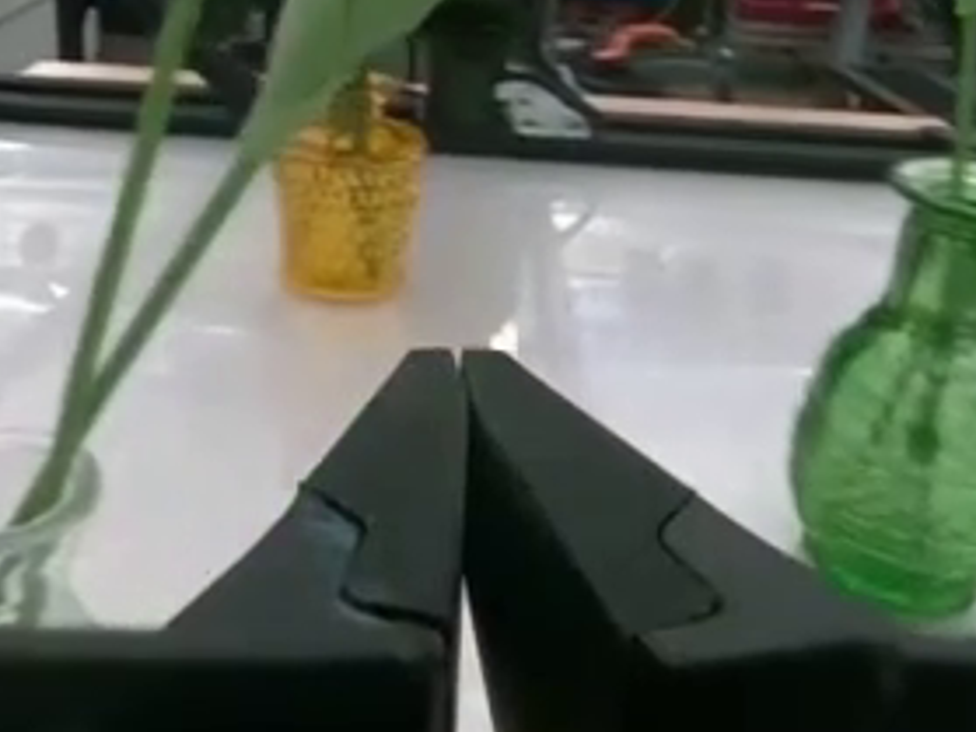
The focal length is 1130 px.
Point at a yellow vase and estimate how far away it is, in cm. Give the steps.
Position in the image: (344, 183)
Edge pixels: (349, 138), (349, 299)
Size in pixels = 299 - 138 = 161 px
True size ≈ 7.7 cm
Depth = focal length × true size / size in pixels = 1130 × 7.7 / 161 = 54.0 cm
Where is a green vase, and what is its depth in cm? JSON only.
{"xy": [921, 429], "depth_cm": 33.4}
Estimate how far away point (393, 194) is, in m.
0.53
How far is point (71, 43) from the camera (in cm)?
293.6
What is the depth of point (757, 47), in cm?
343.1
